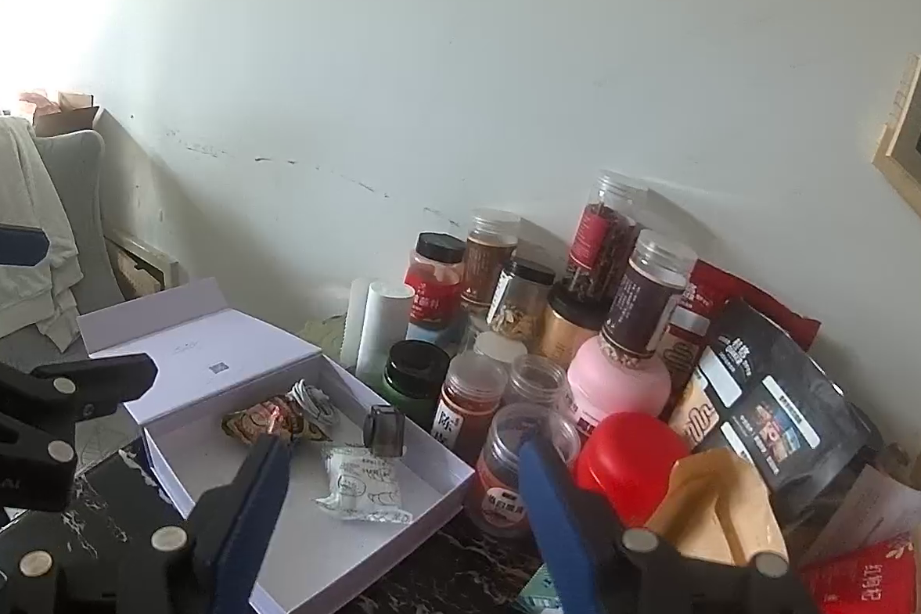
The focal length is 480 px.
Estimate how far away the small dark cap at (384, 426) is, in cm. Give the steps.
True span: about 5.2 cm
Endpoints: (384, 404), (384, 457)
Span in pixels = 457 - 404 = 53 px
Distance from the camera = focal length * true span / span in pixels = 480 * 5.2 / 53 = 47.1 cm
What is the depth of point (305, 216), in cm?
73.3
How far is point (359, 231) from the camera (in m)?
0.69
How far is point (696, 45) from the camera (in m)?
0.38
